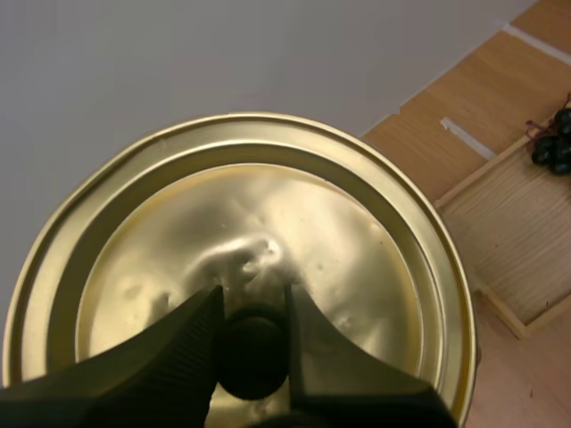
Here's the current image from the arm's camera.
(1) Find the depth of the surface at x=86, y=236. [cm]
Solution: 12.9 centimetres
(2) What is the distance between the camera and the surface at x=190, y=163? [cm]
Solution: 13.8 centimetres
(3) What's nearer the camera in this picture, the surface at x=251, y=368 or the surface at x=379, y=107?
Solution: the surface at x=251, y=368
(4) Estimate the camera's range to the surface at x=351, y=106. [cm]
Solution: 43.3 centimetres
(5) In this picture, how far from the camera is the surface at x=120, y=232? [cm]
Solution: 13.7 centimetres
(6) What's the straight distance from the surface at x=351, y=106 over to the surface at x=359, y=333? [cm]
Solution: 35.0 centimetres
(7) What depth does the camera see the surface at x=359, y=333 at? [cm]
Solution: 13.7 centimetres
